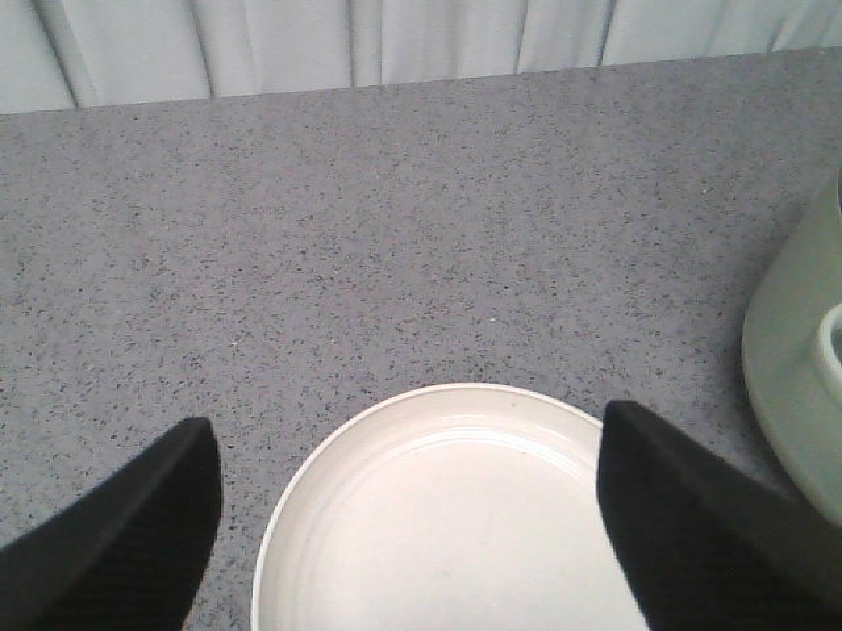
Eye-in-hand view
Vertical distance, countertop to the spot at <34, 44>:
61 millimetres
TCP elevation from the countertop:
208 millimetres
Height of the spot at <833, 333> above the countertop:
119 millimetres
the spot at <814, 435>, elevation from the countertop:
58 millimetres
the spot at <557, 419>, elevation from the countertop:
24 millimetres
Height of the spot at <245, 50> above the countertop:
40 millimetres
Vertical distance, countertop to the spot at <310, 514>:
20 millimetres
